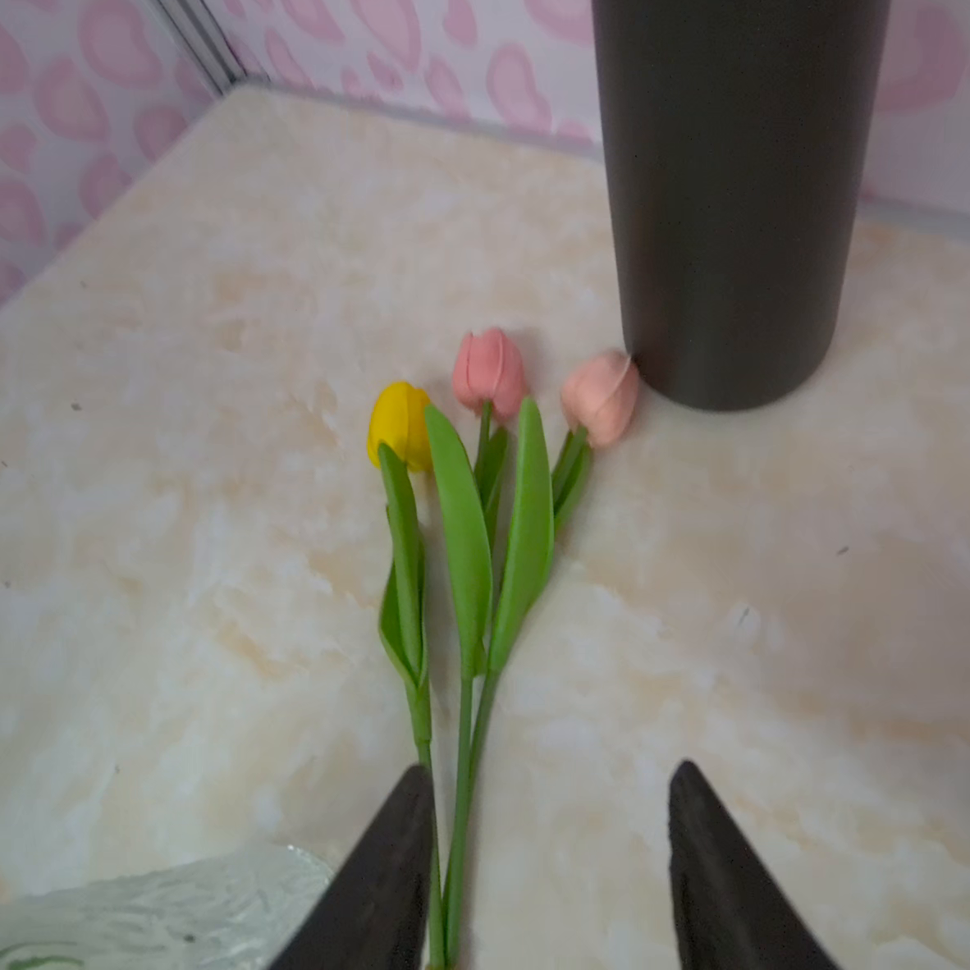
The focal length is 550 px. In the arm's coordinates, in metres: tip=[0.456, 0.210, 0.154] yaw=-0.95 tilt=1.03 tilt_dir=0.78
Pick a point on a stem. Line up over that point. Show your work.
Stem: at (464, 711)
Spot straight below the gripper: (631, 817)
Gap right in the picture ≈ -0.064 m
Gap up in the picture ≈ 0.036 m
Picture right, in the arm's axes = (cos(yaw), sin(yaw)) = (cos(-0.95), sin(-0.95)) = (0.582, -0.813)
Picture up, in the arm's axes = (-sin(yaw), cos(yaw)) = (0.813, 0.582)
Move = gap right * picture right + gap up * picture up = -0.064 * (0.582, -0.813) + 0.036 * (0.813, 0.582) = (-0.008, 0.073) m
Goal = tip + move = (0.456, 0.210) + (-0.008, 0.073) = (0.448, 0.283) m
Distance to move = sqrt((-0.008)^2 + 0.073^2) = 0.073 m
Already lined up (within 0.02 m)? 0.073 >= 0.02, so no
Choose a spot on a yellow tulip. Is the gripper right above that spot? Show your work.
Yellow tulip: at (399, 431)
Spot straight below the gripper: (631, 817)
Gap right in the picture ≈ -0.097 m
Gap up in the picture ≈ 0.155 m
Picture right, in the arm's axes = (cos(yaw), sin(yaw)) = (cos(-0.95), sin(-0.95)) = (0.582, -0.813)
Picture up, in the arm's axes = (-sin(yaw), cos(yaw)) = (0.813, 0.582)
Move = gap right * picture right + gap up * picture up = -0.097 * (0.582, -0.813) + 0.155 * (0.813, 0.582) = (0.070, 0.169) m
Goal = tip + move = (0.456, 0.210) + (0.070, 0.169) = (0.526, 0.379) m
Distance to move = sqrt(0.070^2 + 0.169^2) = 0.183 m
Lined up (within 0.02 m)? 0.183 >= 0.02, so no
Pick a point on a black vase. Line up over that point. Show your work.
Black vase: at (738, 72)
Spot straight below the gripper: (631, 817)
Gap right in the picture ≈ 0.060 m
Gap up in the picture ≈ 0.155 m
Picture right, in the arm's axes = (cos(yaw), sin(yaw)) = (cos(-0.95), sin(-0.95)) = (0.582, -0.813)
Picture up, in the arm's axes = (-sin(yaw), cos(yaw)) = (0.813, 0.582)
Move = gap right * picture right + gap up * picture up = 0.060 * (0.582, -0.813) + 0.155 * (0.813, 0.582) = (0.161, 0.041) m
Goal = tip + move = (0.456, 0.210) + (0.161, 0.041) = (0.617, 0.251) m
Distance to move = sqrt(0.161^2 + 0.041^2) = 0.166 m
Already lined up (within 0.02 m)? 0.166 >= 0.02, so no
